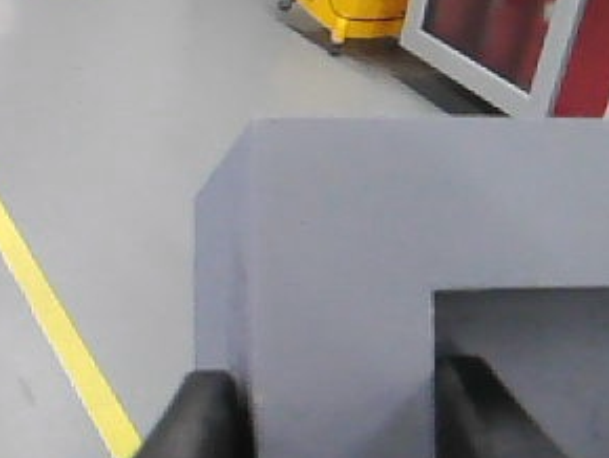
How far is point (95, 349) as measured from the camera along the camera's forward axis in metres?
1.830

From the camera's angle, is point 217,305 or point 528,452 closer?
point 528,452

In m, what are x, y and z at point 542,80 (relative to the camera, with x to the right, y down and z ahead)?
(0.664, -0.412, 2.862)

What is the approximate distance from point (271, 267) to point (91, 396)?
1.661 m

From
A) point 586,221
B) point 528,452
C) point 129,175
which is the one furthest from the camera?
point 129,175

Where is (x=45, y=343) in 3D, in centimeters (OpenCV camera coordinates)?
(-44.6, 19.7, 181.5)

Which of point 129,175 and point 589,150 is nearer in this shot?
point 589,150

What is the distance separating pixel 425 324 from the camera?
11.5 cm

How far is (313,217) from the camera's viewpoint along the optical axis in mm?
115

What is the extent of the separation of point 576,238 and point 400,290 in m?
0.022

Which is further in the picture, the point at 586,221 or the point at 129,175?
the point at 129,175

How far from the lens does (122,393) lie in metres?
1.739

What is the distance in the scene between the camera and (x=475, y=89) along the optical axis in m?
3.083

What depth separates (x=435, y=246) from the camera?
0.379ft

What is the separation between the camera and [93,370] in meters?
1.774

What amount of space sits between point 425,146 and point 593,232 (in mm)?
22

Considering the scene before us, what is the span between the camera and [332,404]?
11.3cm

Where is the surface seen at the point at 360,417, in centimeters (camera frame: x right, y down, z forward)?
(0.6, 2.0, 11.3)

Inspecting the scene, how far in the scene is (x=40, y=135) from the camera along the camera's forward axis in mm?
2747

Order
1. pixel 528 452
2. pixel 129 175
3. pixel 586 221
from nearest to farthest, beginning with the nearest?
pixel 528 452 < pixel 586 221 < pixel 129 175

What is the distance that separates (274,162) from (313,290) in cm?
1.5

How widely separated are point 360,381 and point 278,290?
0.013 meters

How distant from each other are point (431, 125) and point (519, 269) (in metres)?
0.019
